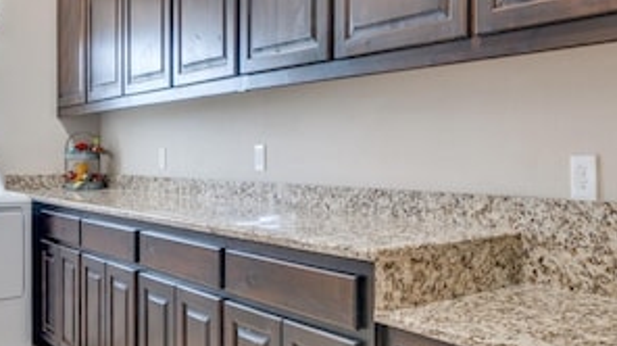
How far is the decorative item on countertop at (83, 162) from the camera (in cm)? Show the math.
Opposite edges: (82, 137), (82, 189)
Actual span ≈ 34.1 cm
Span in the image = 189 − 137 = 52 px
Focal length ≈ 660 px
Distance from the camera = focal length × actual span ÷ span in the image = 660 × 34.1 ÷ 52 = 432.8 cm
